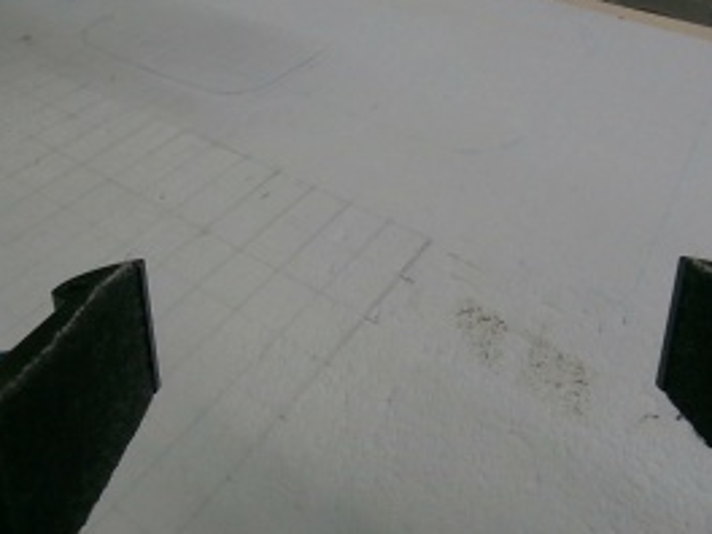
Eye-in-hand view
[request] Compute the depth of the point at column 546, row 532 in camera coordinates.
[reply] approx. 0.158 m
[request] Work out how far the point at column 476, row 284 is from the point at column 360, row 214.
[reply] approx. 0.058 m
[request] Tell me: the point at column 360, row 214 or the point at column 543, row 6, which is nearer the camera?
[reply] the point at column 360, row 214
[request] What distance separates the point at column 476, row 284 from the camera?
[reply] approx. 0.219 m
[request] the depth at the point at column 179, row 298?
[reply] approx. 0.212 m
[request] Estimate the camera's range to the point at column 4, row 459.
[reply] approx. 0.060 m
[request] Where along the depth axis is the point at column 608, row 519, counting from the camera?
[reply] approx. 0.160 m
